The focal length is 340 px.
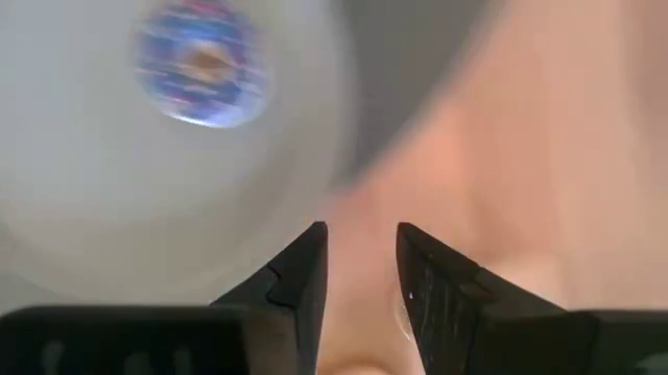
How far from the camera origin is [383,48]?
157 mm

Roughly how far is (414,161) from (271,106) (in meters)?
0.073

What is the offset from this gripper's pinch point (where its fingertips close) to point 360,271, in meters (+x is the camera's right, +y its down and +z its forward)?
(0.003, 0.024, 0.066)

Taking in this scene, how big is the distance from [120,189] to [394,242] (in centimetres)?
13.3

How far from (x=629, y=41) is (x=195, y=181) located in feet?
0.729

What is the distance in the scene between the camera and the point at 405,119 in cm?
16.3

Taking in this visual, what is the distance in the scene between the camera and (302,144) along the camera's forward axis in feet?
0.503

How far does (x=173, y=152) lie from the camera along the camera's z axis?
0.154 m

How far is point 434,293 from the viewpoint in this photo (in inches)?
3.00

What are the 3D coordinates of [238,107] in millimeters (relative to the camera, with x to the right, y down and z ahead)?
(-42, -36, 149)

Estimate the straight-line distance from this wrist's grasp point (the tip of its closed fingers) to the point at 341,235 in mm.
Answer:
62

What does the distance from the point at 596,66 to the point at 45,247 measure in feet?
0.909

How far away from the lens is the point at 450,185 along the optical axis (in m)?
0.171

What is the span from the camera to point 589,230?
18.2cm

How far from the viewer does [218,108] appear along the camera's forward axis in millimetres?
148

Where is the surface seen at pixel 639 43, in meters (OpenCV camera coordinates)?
(0.152, -0.073, 0.167)

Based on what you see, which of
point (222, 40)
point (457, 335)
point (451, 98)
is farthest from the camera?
point (451, 98)

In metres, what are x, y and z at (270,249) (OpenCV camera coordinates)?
(-0.030, 0.029, 0.161)

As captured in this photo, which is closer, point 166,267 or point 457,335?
point 457,335

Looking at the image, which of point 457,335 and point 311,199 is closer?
point 457,335

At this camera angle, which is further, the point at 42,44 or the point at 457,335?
the point at 42,44

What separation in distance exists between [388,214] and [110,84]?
14.1 cm

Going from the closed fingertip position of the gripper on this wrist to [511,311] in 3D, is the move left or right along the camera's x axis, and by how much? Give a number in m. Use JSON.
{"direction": "right", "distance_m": 0.020}

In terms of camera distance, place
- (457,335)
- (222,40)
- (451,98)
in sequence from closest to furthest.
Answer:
1. (457,335)
2. (222,40)
3. (451,98)

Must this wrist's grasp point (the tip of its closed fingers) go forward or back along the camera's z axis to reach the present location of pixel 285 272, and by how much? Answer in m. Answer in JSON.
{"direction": "back", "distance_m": 0.038}

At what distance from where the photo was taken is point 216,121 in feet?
0.490
